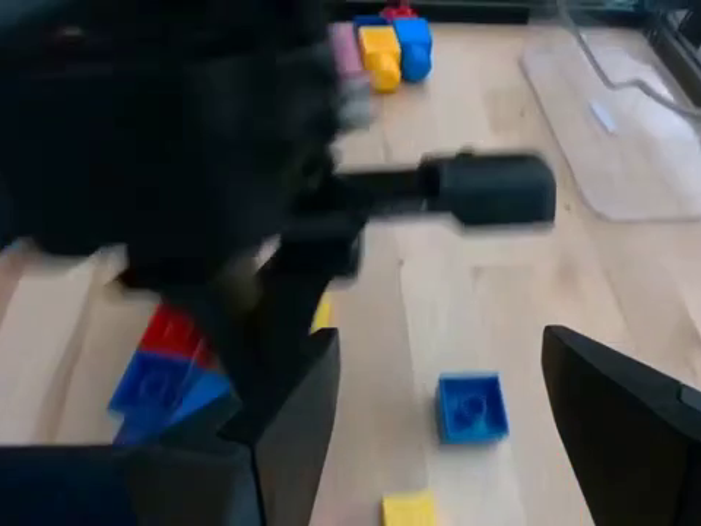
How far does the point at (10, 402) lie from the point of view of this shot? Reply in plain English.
The estimated depth of the point at (10, 402) from the camera is 26.1 centimetres.
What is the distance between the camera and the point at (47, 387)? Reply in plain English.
Relative to the camera, the point at (47, 387) sits at a depth of 26.6 centimetres.
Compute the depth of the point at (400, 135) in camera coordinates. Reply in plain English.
In this image, the depth of the point at (400, 135) is roughly 38.7 centimetres.
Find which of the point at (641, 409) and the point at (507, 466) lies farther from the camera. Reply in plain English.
Between the point at (641, 409) and the point at (507, 466), the greater distance from the camera belongs to the point at (507, 466).
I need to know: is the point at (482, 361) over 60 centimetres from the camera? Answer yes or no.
no
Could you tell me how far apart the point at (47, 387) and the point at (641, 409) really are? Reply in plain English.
Between the point at (47, 387) and the point at (641, 409), the distance is 28.9 centimetres.
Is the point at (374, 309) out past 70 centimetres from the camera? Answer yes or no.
no
